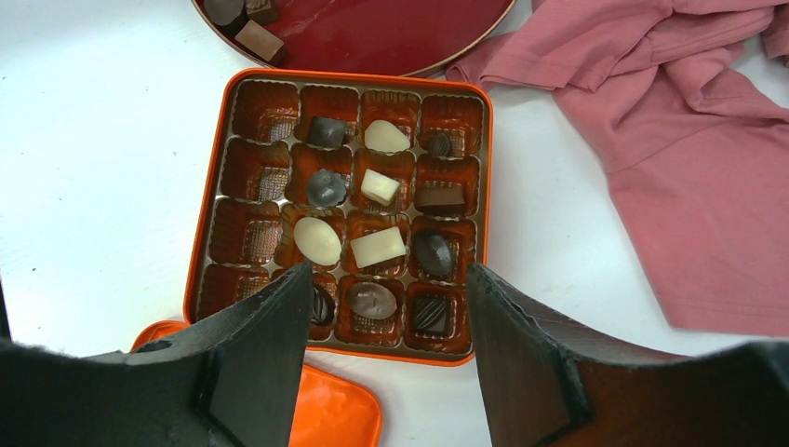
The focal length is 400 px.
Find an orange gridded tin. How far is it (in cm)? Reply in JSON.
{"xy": [267, 162], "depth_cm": 30.4}
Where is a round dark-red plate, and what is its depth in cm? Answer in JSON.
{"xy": [354, 36], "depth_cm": 33.6}
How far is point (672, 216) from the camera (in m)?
0.29
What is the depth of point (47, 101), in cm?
33.3
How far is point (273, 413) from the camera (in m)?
0.10
